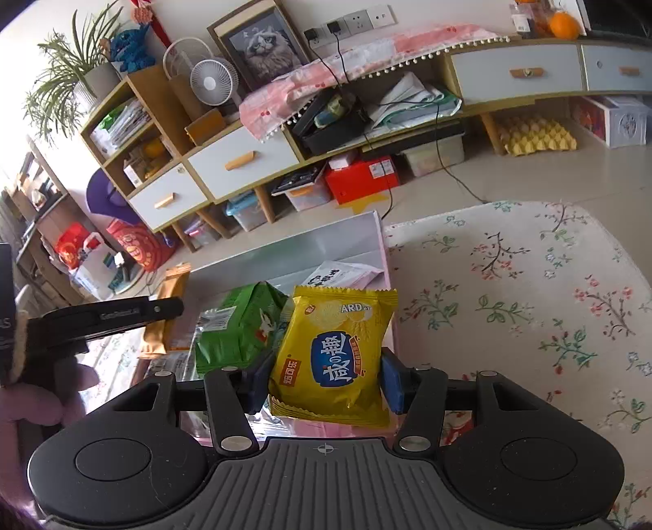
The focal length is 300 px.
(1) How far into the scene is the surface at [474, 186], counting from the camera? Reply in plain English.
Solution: In camera coordinates, the surface at [474, 186] has a depth of 80.0 cm.
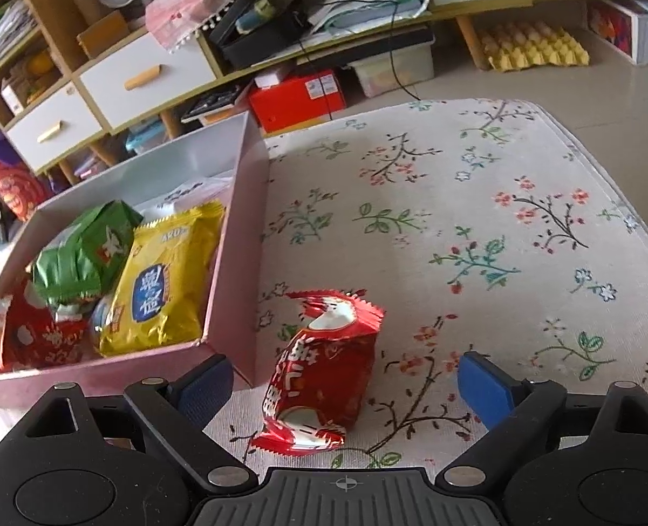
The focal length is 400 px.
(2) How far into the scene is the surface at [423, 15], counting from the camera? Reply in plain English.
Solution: In camera coordinates, the surface at [423, 15] has a depth of 75.5 cm.
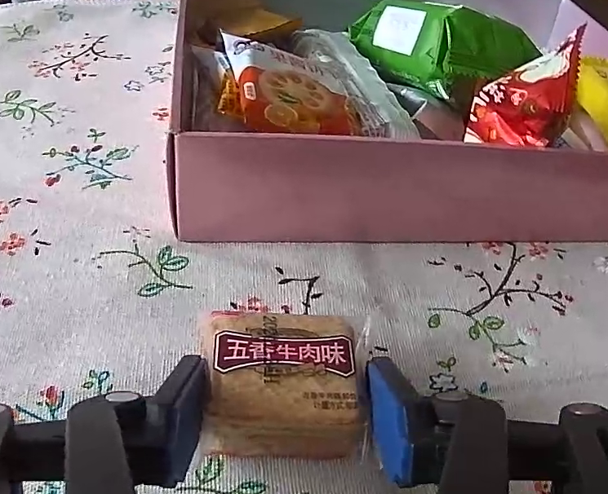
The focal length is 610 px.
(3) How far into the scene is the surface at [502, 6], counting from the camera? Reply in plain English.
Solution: In camera coordinates, the surface at [502, 6] has a depth of 36.2 cm.
